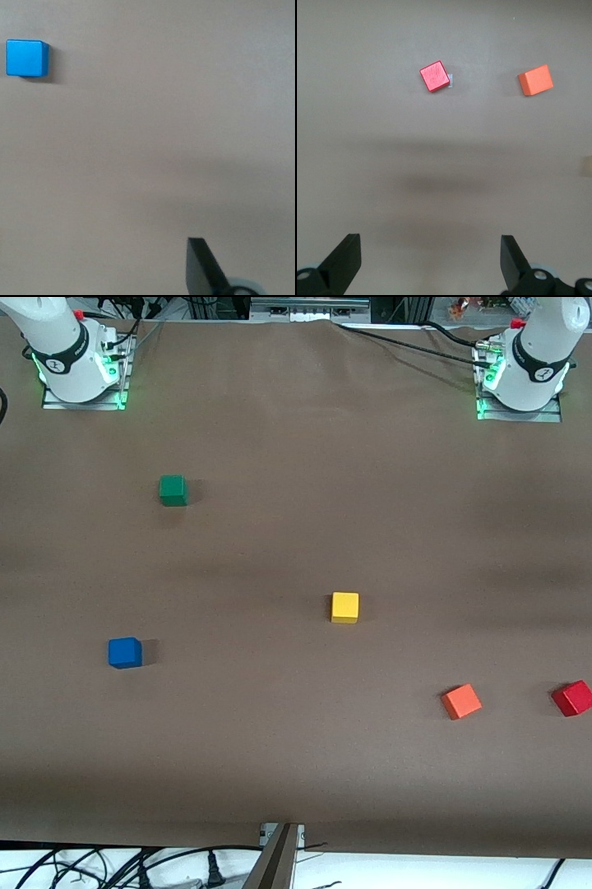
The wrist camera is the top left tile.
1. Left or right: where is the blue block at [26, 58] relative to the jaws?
left
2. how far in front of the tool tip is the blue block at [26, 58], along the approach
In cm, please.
32.4 cm
